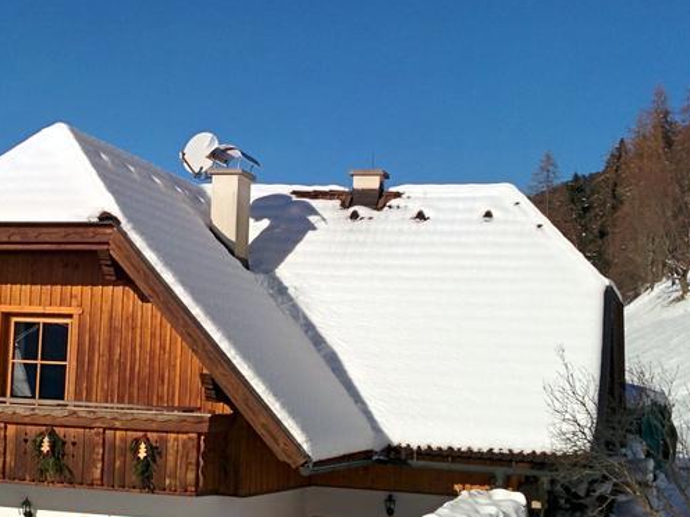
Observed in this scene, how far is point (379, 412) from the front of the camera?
65.7 feet

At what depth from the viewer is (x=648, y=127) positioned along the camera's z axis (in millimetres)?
82789

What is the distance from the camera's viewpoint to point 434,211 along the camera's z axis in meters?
24.6

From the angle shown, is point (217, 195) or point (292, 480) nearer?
point (292, 480)

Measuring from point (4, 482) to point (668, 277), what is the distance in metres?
52.4

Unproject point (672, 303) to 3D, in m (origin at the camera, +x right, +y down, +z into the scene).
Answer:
(14.46, 2.05, 57.98)

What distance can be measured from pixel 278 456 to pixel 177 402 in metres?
1.94

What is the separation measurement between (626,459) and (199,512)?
7.48 metres

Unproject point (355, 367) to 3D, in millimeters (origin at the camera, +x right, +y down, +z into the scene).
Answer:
(150, 1839, 20879)

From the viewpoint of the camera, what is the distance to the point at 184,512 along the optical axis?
55.7 feet

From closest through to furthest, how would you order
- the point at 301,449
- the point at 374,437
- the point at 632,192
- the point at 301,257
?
the point at 301,449 → the point at 374,437 → the point at 301,257 → the point at 632,192

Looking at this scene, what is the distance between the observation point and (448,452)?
1939 cm

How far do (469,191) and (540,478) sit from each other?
7031mm

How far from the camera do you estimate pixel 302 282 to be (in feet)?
74.1

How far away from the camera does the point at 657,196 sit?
66.7 m

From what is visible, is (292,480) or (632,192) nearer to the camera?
(292,480)

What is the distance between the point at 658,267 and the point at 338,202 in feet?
149

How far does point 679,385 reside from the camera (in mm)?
40751

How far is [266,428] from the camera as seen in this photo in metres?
16.2

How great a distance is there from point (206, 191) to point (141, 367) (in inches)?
312

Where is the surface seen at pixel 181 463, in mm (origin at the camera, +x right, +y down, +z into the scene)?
(-2178, 2747, 16253)

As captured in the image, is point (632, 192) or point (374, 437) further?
point (632, 192)

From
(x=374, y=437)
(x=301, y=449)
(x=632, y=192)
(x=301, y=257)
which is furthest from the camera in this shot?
(x=632, y=192)
